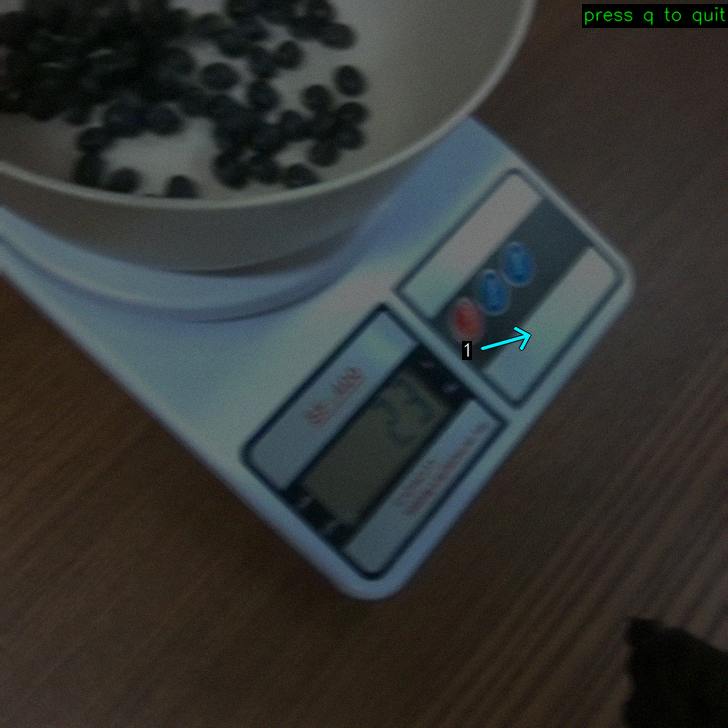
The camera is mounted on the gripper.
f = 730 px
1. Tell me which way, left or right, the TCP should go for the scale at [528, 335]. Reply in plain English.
Right for the scale at [528, 335].
